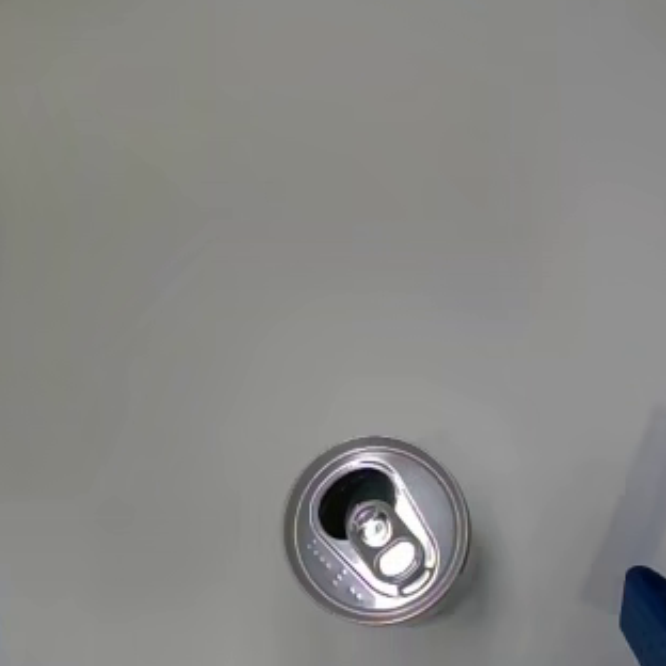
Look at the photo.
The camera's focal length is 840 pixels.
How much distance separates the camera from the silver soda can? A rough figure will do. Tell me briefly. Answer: 234 mm.
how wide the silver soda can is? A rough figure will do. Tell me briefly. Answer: Best guess: 52 mm.
